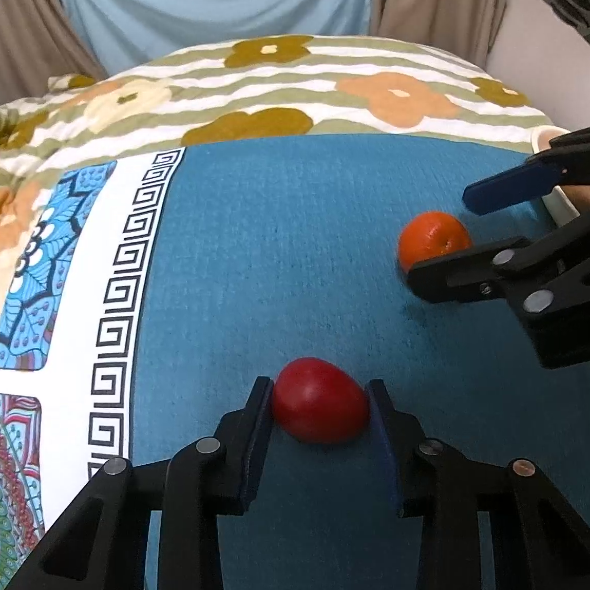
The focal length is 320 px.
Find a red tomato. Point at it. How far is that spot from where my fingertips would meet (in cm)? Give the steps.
Where the fingertips would meet: pixel (320, 389), depth ≈ 13.1 cm
Red tomato: pixel (320, 407), depth ≈ 9.9 cm
Forward = object depth - fingertip depth = 9.9 - 13.1 = -3.2 cm
Right of the fingertips ≈ 0.0 cm
Down from the fingertips ≈ -0.2 cm
Straight-line distance = √(forward² + right² + down²) = √((-3.2)² + 0.0² + (-0.2)²) = 3.2 cm
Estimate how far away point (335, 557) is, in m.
0.10
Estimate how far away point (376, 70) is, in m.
0.66
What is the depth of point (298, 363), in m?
0.11
